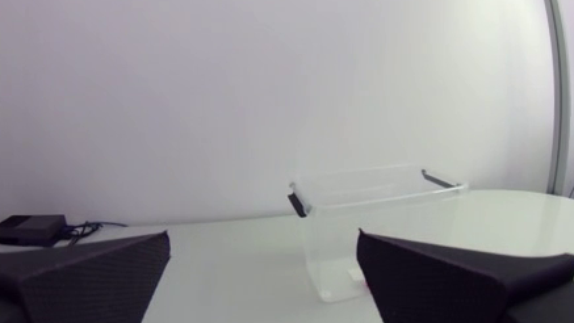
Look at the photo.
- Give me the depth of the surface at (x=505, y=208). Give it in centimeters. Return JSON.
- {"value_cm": 73.0}
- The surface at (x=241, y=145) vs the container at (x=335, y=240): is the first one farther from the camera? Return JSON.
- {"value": true}
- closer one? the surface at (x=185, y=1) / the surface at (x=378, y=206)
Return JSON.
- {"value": "surface at (x=378, y=206)"}
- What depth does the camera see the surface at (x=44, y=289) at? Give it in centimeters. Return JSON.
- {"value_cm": 4.0}
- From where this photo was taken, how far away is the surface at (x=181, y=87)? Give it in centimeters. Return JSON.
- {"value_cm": 70.6}
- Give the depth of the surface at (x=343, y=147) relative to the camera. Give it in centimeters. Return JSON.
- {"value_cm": 82.0}
